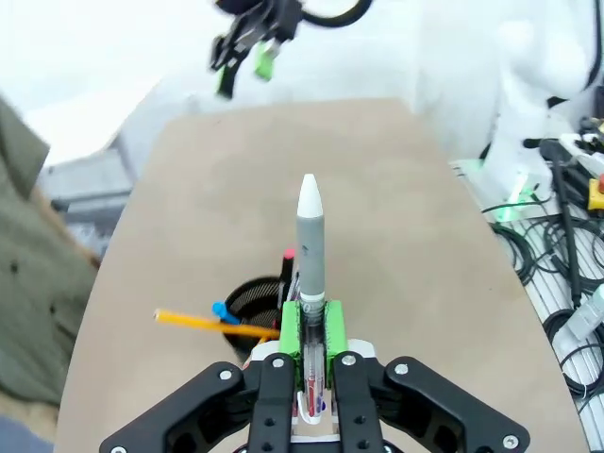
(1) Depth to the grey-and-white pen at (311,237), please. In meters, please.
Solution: It's roughly 0.122 m from the lens.
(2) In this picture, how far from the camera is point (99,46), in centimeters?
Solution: Roughly 137.8 cm.
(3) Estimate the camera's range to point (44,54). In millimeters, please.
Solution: I'd estimate 1326 mm.
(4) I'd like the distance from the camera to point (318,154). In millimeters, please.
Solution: 619 mm, roughly.
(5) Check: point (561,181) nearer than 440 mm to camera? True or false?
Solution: False.
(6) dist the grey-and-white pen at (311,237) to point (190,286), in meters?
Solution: Roughly 0.343 m in a straight line.
